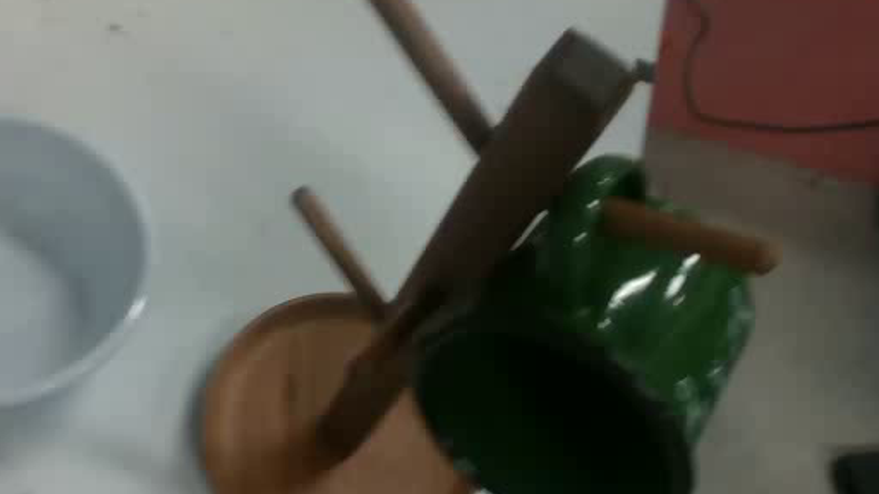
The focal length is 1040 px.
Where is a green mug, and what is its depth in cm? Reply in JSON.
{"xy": [613, 419], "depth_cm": 34.0}
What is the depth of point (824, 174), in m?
1.392
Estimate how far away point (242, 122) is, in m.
0.590
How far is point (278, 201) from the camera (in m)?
0.577
